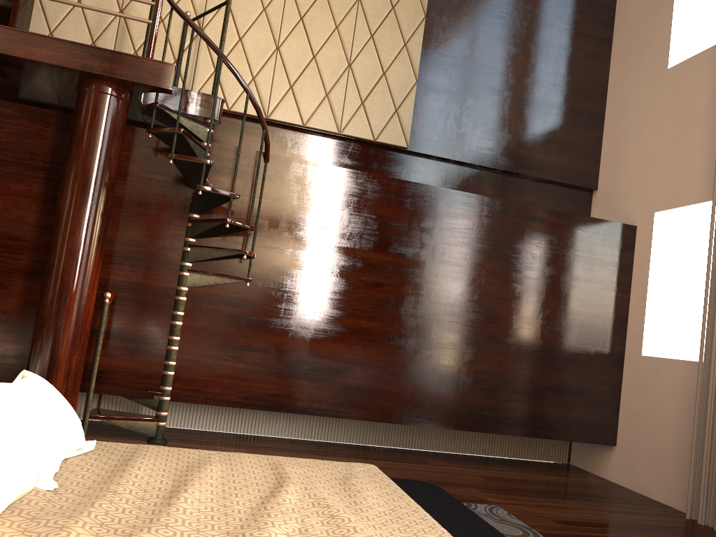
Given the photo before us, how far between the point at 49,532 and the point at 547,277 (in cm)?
415

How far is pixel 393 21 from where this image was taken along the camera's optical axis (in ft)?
17.3

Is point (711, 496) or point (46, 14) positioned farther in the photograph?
point (46, 14)

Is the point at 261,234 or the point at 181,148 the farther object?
the point at 261,234

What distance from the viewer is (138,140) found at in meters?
4.17

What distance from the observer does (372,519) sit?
1.82 meters

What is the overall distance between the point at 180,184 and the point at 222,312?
0.92 metres

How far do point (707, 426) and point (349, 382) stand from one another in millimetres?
2347

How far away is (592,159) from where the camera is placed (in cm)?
571

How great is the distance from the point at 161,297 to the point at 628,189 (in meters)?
3.88

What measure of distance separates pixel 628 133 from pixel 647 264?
4.08 ft

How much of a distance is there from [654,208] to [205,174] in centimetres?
346

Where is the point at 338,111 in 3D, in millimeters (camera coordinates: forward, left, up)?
(5109, 158, 1293)

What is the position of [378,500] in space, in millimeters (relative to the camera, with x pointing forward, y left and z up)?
(2028, -67, -758)

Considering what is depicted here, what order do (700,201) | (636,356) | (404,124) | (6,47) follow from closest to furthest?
(6,47) → (700,201) → (636,356) → (404,124)

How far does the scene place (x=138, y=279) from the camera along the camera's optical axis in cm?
412

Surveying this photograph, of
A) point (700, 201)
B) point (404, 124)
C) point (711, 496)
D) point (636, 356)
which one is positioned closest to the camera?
point (711, 496)

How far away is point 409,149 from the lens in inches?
208

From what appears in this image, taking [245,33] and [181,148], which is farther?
[245,33]

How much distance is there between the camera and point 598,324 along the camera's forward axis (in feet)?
16.2

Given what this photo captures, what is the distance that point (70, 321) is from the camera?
3.67 m

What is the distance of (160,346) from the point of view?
13.6 ft

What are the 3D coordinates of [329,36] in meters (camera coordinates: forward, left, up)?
(5.15, 0.23, 1.93)
